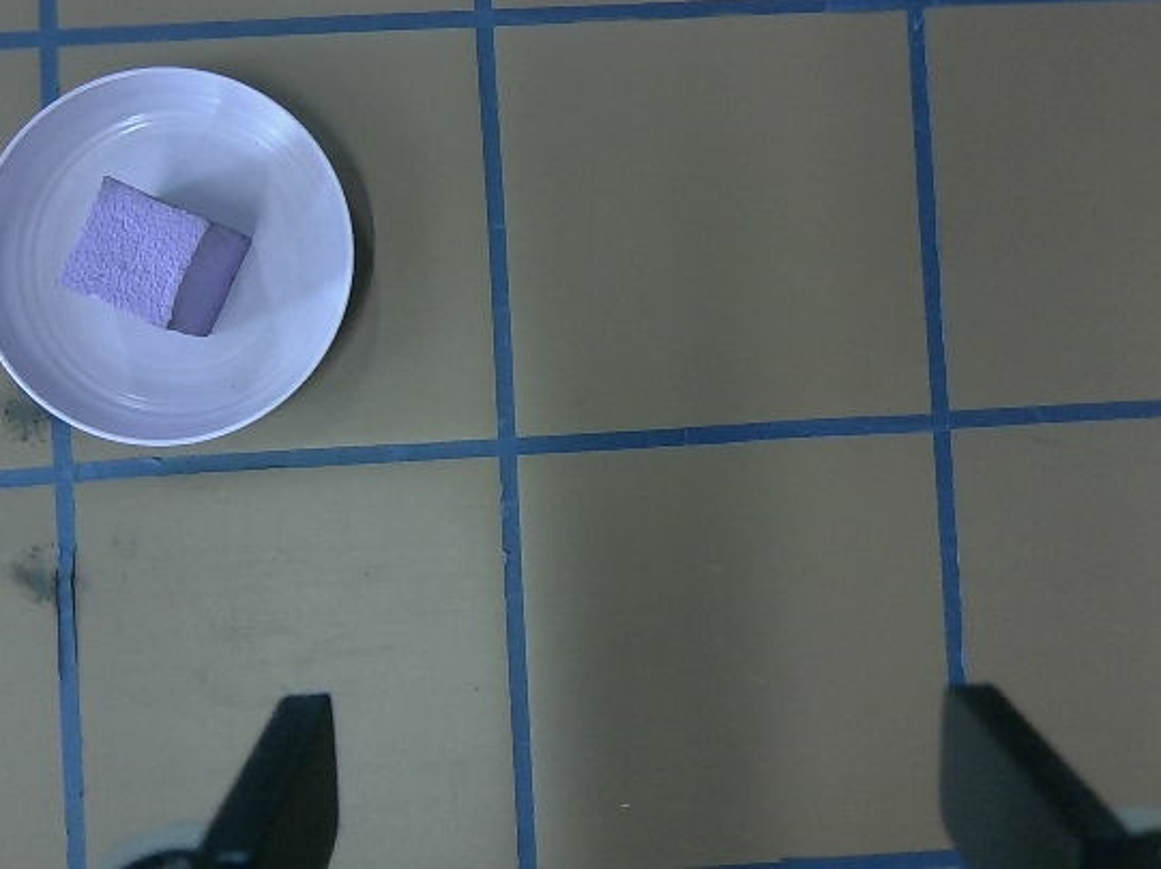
Find the true width of the rough purple foam cube. (in cm)
Somewhere near 5.3 cm.

how long the rough purple foam cube is? (in cm)
7.7 cm.

